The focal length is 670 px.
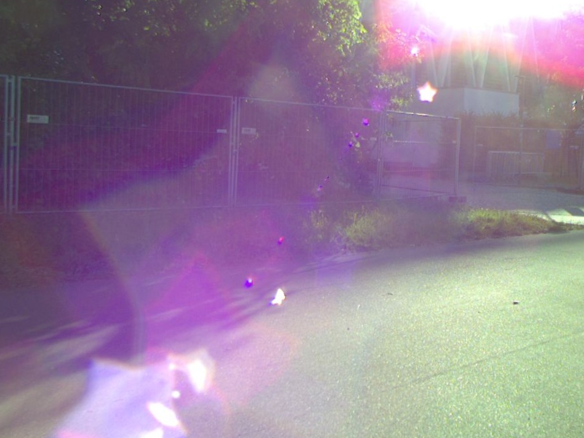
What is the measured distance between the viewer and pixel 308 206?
1121 centimetres

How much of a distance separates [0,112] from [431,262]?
739cm

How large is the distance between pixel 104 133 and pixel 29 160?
2.02m

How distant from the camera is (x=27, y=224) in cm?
878

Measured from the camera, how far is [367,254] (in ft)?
26.4

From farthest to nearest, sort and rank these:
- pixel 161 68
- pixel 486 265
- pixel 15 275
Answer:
1. pixel 161 68
2. pixel 486 265
3. pixel 15 275

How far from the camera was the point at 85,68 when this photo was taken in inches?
482

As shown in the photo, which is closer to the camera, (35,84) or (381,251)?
(381,251)

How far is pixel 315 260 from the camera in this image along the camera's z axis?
24.7ft

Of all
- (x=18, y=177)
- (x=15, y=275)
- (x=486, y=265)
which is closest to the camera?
(x=15, y=275)

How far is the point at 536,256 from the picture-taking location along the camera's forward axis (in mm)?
8161

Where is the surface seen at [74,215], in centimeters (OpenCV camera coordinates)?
(-305, -6, 962)

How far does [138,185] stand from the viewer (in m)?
11.0

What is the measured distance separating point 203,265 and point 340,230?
263 centimetres

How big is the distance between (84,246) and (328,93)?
7094mm

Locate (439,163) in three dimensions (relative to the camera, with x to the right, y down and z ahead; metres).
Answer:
(6.03, -2.17, 26.80)

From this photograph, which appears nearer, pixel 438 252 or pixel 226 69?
pixel 438 252

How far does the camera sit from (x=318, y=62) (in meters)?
13.0

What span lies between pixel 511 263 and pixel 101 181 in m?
6.68

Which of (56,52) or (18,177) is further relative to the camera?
(56,52)

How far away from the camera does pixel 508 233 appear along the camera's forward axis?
34.1 feet

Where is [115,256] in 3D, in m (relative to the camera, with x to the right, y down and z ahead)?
(-1.81, 0.36, 7.09)

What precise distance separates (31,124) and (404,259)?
6452mm
